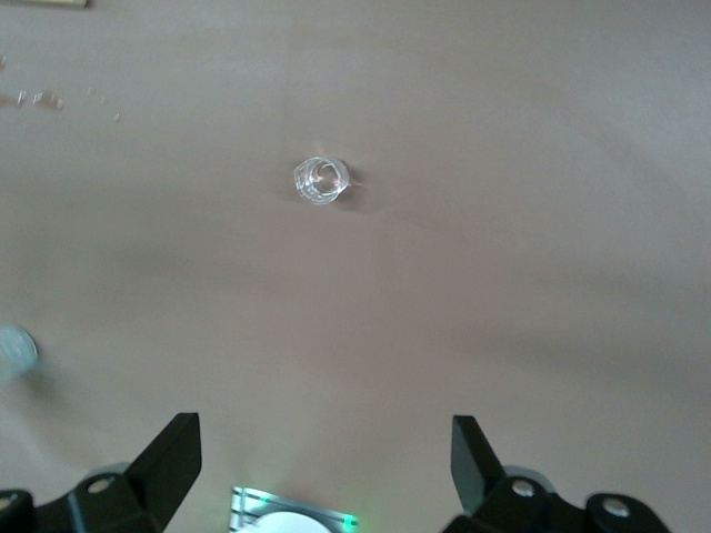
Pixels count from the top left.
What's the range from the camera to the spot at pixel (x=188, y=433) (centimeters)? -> Somewhere near 13.7 cm.
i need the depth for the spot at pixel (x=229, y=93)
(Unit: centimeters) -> The camera is 48.8 cm from the spot at pixel (x=229, y=93).
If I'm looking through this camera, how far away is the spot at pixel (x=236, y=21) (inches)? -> Depth: 18.3 in.
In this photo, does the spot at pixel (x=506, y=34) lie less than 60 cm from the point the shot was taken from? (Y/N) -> Y
